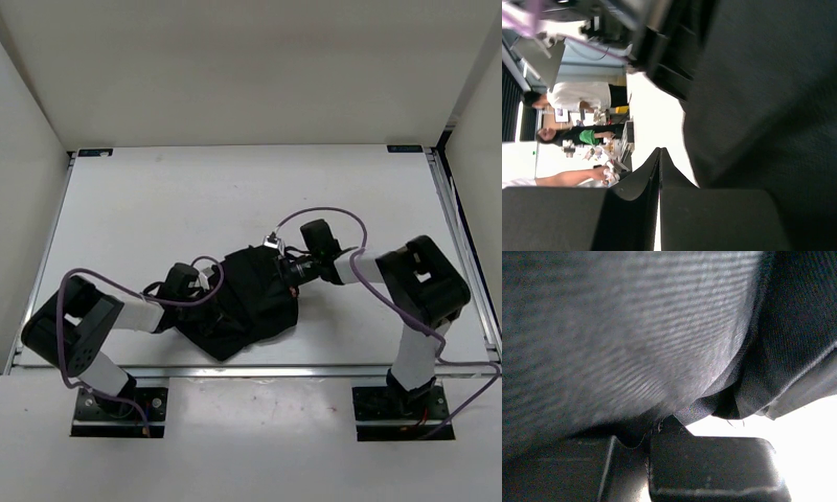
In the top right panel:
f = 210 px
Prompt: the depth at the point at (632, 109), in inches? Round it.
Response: Roughly 33 inches.

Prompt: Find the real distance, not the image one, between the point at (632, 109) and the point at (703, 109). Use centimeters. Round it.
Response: Straight line: 74 centimeters.

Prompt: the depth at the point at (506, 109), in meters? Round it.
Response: 3.36 meters from the camera.

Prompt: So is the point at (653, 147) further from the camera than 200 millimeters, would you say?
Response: yes

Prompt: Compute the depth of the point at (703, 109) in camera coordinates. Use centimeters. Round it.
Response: Estimated at 13 centimeters.

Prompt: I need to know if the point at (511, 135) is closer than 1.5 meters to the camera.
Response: no

